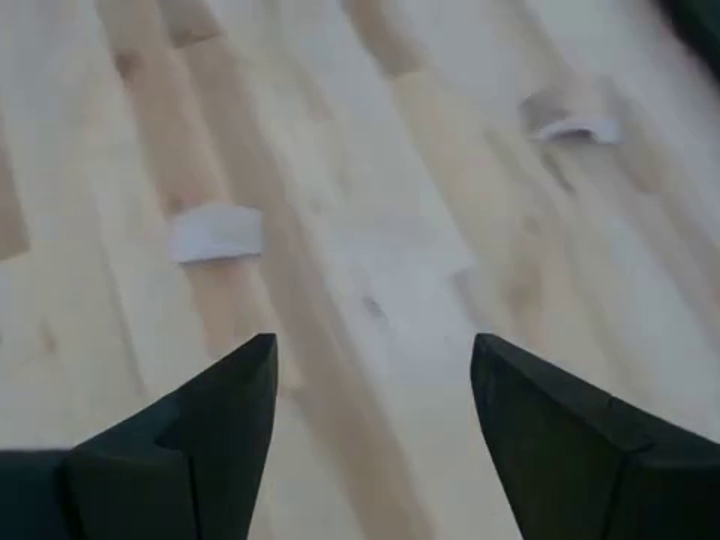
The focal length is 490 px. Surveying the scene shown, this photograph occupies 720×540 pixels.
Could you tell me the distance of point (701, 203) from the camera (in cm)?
34.4

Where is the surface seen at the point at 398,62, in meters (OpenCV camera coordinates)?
(0.028, -0.155, 0.365)

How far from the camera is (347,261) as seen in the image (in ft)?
1.037

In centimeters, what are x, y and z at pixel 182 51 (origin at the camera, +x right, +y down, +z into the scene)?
(-13.4, -16.4, 35.7)

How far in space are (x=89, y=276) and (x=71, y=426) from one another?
92mm

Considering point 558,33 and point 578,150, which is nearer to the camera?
point 578,150

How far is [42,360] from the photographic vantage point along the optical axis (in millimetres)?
284

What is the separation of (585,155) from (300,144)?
0.656 ft

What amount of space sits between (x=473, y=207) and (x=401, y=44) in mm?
142

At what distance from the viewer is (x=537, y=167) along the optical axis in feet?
1.132

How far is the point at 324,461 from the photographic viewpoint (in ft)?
0.915

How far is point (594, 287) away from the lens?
32.1 cm

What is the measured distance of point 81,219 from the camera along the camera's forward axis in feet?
1.025

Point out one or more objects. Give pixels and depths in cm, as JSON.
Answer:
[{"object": "bare tabletop", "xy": [339, 225], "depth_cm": 32.3}]

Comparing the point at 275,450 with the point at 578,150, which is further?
the point at 578,150

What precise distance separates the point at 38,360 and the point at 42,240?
0.079 m

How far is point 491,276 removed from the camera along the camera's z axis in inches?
12.57

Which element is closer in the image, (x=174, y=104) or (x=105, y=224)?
(x=105, y=224)
